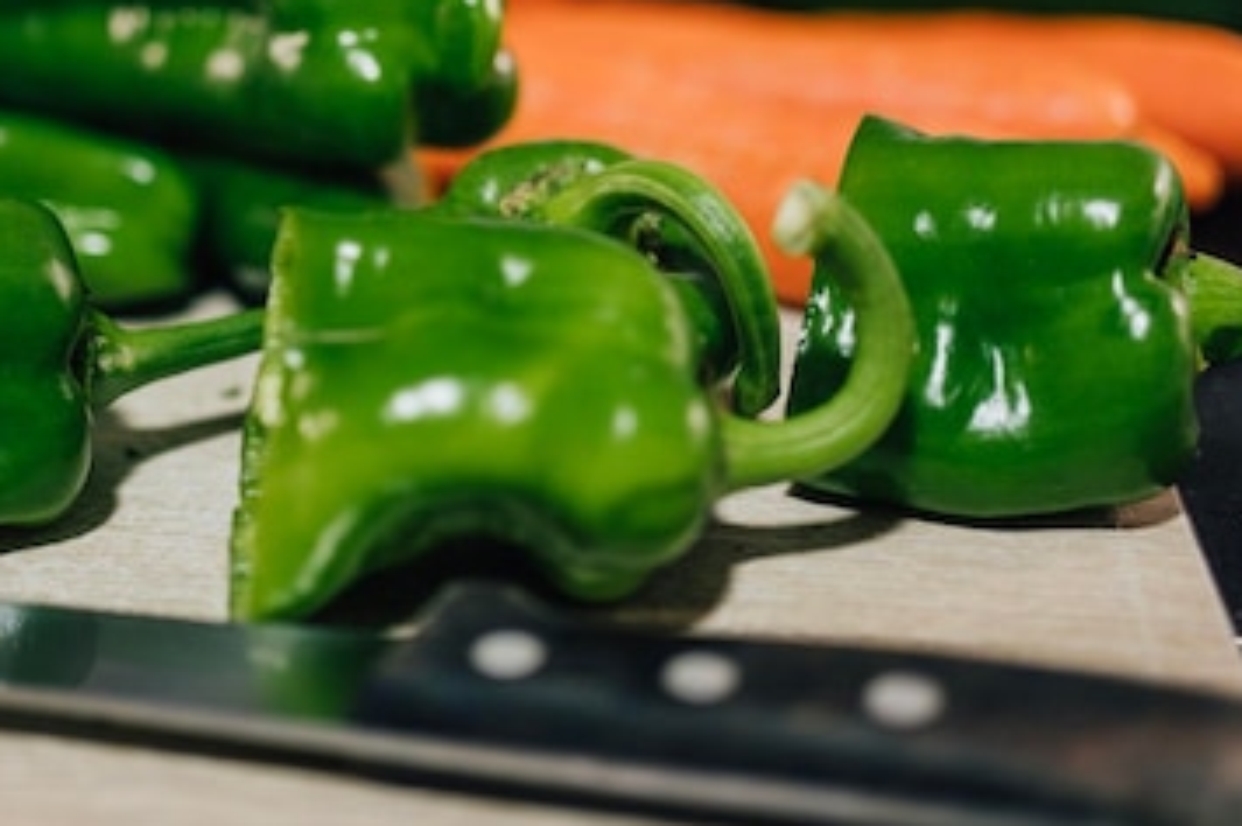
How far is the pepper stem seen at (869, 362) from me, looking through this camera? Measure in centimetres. 40.8 centimetres
